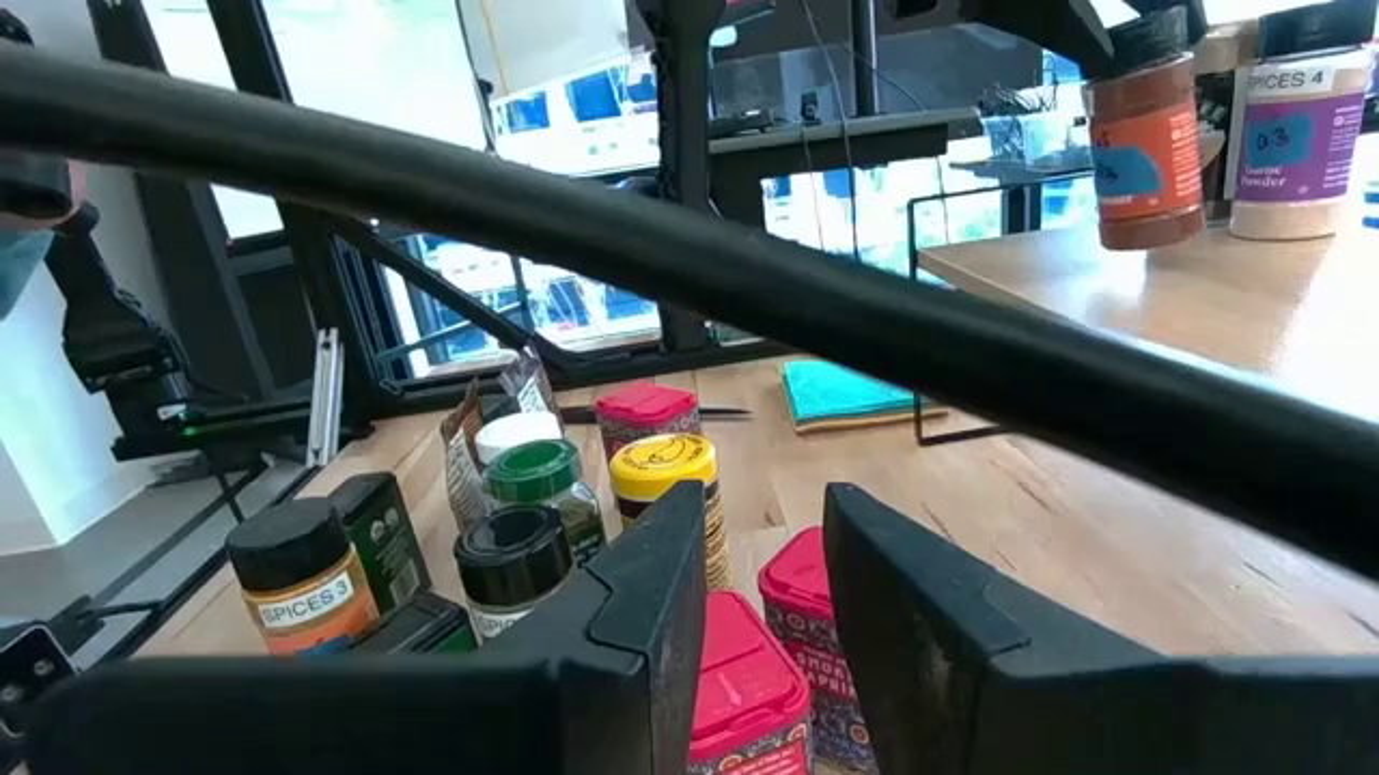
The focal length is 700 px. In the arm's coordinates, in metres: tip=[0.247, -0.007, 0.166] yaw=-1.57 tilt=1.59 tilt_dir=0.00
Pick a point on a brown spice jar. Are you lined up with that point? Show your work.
Brown spice jar: pixel (1145, 132)
Spot straight below the gripper: below the image
Gap right in the image: about 0.198 m
Gap up in the image: about 0.240 m
Image right, in the arm's axes = (cos(yaw), sin(yaw)) = (cos(-1.57), sin(-1.57)) = (0.001, -1.000)
Image up, in the arm's axes = (-sin(yaw), cos(yaw)) = (1.000, 0.001)
Move = gap right * image right + gap up * image up = 0.198 * (0.001, -1.000) + 0.240 * (1.000, 0.001) = (0.240, -0.198) m
Target = tip + move = (0.247, -0.007) + (0.240, -0.198) = (0.487, -0.205) m
Length of the move = sqrt(0.240^2 + (-0.198)^2) = 0.311 m
Lined up (within 0.02 m)? 0.311 >= 0.02, so no
